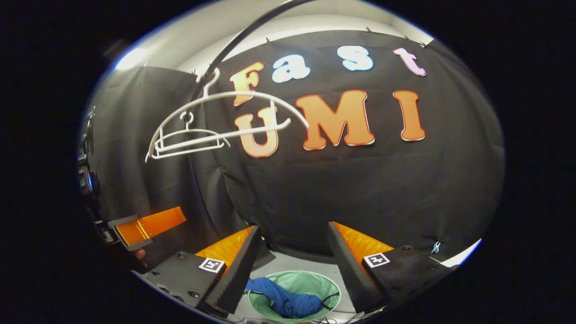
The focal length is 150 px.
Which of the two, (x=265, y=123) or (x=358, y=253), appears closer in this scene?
(x=358, y=253)

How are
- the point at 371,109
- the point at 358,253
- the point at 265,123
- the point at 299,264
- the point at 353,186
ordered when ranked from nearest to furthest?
the point at 358,253 < the point at 371,109 < the point at 353,186 < the point at 265,123 < the point at 299,264

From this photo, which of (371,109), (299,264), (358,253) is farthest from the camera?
(299,264)

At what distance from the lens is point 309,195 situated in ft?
2.681

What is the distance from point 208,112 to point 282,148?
0.768 meters

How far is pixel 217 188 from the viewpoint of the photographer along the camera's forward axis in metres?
0.954

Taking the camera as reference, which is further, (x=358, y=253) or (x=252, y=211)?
(x=252, y=211)

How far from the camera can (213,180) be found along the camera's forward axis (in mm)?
959

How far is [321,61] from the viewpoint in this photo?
600 mm

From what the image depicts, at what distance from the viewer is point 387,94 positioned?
51.8 centimetres

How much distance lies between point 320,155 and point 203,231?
3.105 feet

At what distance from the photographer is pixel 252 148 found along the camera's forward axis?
35.74 inches

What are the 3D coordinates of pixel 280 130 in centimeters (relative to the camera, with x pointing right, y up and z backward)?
(-5.2, 22.7, -79.3)

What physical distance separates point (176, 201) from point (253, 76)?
1036 mm

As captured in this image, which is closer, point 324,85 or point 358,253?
point 358,253

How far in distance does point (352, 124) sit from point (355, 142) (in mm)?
102

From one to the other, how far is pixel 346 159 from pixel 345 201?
0.886ft

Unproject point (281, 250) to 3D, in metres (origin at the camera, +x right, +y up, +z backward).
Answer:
(-0.079, -0.882, -1.102)

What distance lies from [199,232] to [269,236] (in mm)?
580

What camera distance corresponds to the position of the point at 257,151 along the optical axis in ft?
2.948

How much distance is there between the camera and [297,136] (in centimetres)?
76.4

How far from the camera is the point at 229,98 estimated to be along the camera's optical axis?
87.2cm

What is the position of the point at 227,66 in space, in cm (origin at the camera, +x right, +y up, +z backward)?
(-51.2, 92.6, -82.8)
